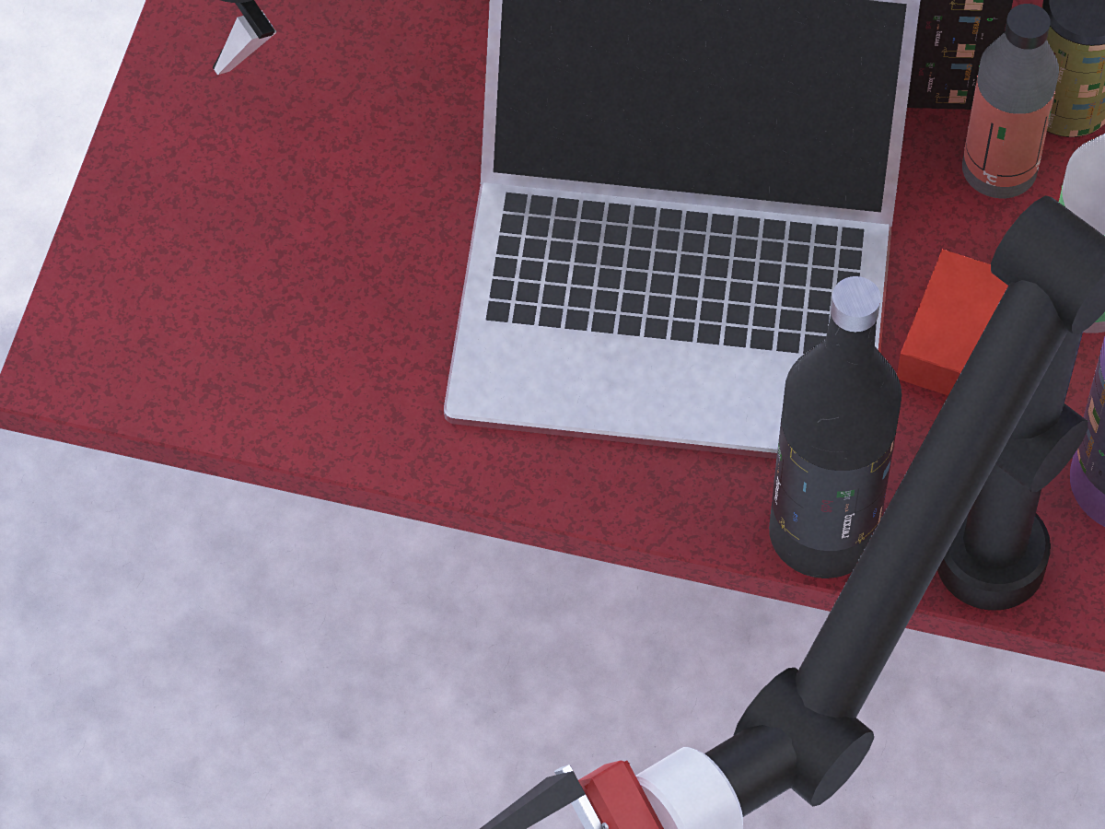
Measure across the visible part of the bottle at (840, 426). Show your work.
True size ~ 7.4 cm
Edges: (780, 420), (895, 433)
Size in the image = sqrt((895 - 780)**2 + (433 - 420)**2) = 116 px
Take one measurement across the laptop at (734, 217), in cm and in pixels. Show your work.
True size ~ 30.1 cm
Edges: (480, 189), (890, 235)
Size in the image = sqrt((890 - 480)**2 + (235 - 189)**2) = 413 px
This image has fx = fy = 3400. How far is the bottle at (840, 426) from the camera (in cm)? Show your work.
Depth = focal length * true size / size in the image = 3400 * 7.4 / 116 = 216.9 cm
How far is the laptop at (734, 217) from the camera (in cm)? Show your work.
Depth = focal length * true size / size in the image = 3400 * 30.1 / 413 = 247.8 cm
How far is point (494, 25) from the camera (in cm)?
242.9
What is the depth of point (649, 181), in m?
2.481
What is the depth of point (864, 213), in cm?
247.6
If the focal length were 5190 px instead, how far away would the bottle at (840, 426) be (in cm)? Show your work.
Depth = focal length * true size / size in the image = 5190 * 7.4 / 116 = 331.1 cm
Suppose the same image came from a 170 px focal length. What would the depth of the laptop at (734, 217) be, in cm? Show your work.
Depth = focal length * true size / size in the image = 170 * 30.1 / 413 = 12.4 cm
